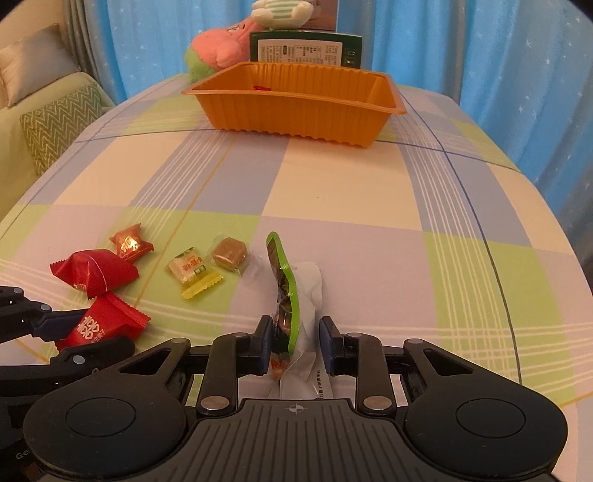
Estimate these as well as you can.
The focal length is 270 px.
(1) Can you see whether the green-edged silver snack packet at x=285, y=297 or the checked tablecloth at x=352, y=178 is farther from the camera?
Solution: checked tablecloth
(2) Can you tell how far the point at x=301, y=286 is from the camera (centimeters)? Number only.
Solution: 13.8
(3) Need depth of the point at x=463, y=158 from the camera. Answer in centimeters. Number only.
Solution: 32.8
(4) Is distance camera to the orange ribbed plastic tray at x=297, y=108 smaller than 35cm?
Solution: yes
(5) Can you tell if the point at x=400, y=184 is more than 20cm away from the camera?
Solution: yes
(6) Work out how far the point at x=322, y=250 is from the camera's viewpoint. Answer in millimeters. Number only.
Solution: 214
